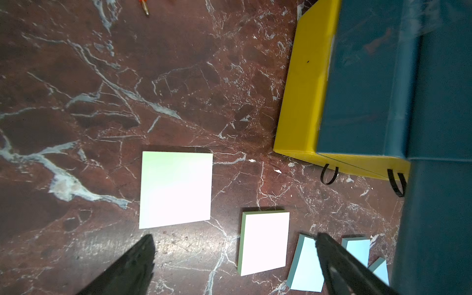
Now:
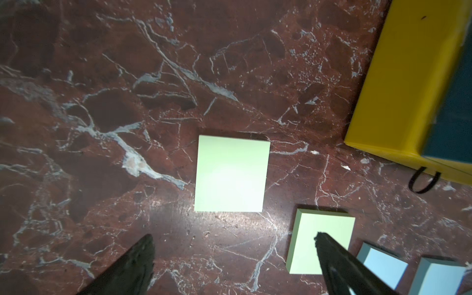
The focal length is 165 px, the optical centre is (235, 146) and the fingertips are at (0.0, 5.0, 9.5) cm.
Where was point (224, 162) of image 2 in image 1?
[170, 175]
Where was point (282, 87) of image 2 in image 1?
[220, 107]
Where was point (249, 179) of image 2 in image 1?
[195, 189]
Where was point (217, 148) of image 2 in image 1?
[162, 162]
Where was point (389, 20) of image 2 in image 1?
[291, 61]
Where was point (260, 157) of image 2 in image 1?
[204, 167]
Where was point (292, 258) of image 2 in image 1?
[242, 260]
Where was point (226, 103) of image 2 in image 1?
[170, 121]
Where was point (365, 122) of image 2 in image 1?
[284, 133]
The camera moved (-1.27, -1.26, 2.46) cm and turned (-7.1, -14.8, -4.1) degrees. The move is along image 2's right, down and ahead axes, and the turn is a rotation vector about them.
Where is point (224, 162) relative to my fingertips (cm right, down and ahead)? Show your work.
Match in image 1: (170, 175)
Lens distortion: small
With the camera's turn undone = (170, 175) rotated by (7.1, 14.8, 4.1) degrees = (215, 150)
Disparity in y = 150 - 162 = -12 px
Pixels from centre = 150 - 146 = 4 px
Depth = (focal length * move down - pixels from centre * move ahead) / disparity = (165 * (-1.26) - 4 * 2.46) / (-12) = (-207.9 - 9.84) / (-12) = -217.74 / (-12) = 18.1 cm
Right of the camera: about -1.1 cm
Down from the camera: about 1.6 cm
From the fingertips = (right, down, depth) - fingertips = (-1.1, 1.6, 18.1) - (0.0, 5.0, 9.5) = (-1.1, -3.4, 8.6) cm
Is that point where the fingertips would close? no
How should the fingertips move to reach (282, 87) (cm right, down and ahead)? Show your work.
Match in image 1: (220, 107)
Lens distortion: small
With the camera's turn undone = (220, 107) rotated by (7.1, 14.8, 4.1) degrees = (267, 84)
Disparity in x = 267 - 282 = -15 px
Pixels from centre = 267 - 235 = 32 px
Depth = (focal length * move right - pixels from centre * move ahead) / disparity = (165 * (-1.27) - 32 * 2.46) / (-15) = (-209.55 - 78.72) / (-15) = -288.27 / (-15) = 19.2 cm
Right of the camera: about 5.6 cm
Down from the camera: about -6.5 cm
From the fingertips = (right, down, depth) - fingertips = (5.6, -6.5, 19.2) - (0.0, 5.0, 9.5) = (5.6, -11.5, 9.7) cm
Is that point where the fingertips would close? no
